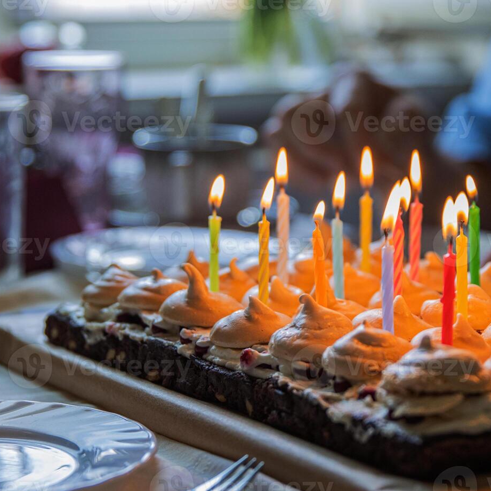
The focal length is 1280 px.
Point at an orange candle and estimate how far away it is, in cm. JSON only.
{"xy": [264, 243], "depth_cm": 61.5}
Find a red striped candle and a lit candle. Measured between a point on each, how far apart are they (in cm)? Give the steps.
Red striped candle: at (415, 216), depth: about 64.4 cm
Lit candle: at (448, 274), depth: about 53.1 cm
Difference across the image: about 2.9 cm
Depth difference = 64.4 - 53.1 = 11.3 cm
Total distance = sqrt(difference across the image^2 + depth difference^2) = sqrt(2.9^2 + 11.3^2) = 11.7 cm
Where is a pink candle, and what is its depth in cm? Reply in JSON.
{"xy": [388, 261], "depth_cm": 55.5}
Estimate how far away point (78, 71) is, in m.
0.876
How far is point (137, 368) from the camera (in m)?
0.601
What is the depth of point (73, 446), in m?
0.505
